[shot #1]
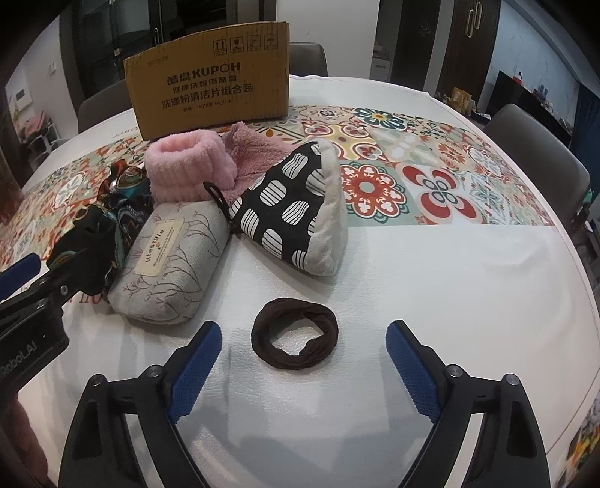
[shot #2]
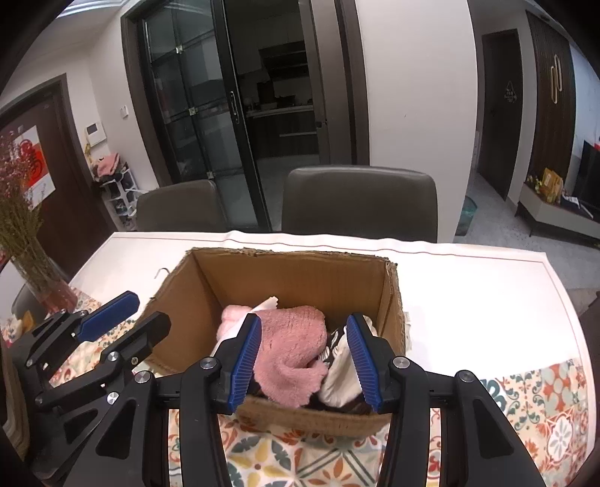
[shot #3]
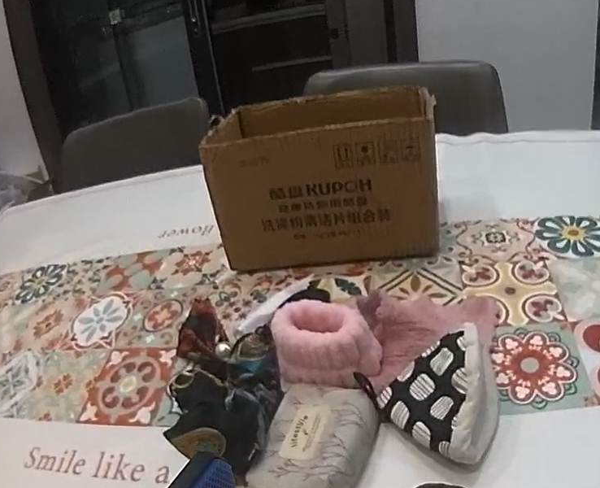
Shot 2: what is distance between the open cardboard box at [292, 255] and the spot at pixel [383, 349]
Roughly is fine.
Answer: around 0.16 metres
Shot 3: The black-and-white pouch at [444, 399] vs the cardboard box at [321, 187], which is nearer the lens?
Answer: the black-and-white pouch
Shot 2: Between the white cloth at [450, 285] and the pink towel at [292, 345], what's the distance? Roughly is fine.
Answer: around 0.30 metres
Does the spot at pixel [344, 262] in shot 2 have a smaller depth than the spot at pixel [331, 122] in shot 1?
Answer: yes
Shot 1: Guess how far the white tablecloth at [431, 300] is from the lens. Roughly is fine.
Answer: around 0.14 metres
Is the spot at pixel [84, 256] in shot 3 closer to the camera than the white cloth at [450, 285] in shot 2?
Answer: no
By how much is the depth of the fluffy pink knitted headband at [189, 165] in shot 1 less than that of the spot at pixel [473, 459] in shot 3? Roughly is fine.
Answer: 0.14 metres
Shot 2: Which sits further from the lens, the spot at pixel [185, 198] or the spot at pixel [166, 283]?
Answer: the spot at pixel [185, 198]
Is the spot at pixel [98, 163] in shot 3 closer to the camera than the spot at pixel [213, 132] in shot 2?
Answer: yes
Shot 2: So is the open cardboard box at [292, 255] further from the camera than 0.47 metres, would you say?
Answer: no
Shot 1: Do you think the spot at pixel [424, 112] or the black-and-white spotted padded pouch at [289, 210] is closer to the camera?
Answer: the black-and-white spotted padded pouch at [289, 210]
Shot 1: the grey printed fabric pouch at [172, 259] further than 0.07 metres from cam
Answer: yes
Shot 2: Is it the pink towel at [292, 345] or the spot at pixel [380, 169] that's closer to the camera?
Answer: the pink towel at [292, 345]
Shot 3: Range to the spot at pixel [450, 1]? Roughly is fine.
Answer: around 1.40 metres
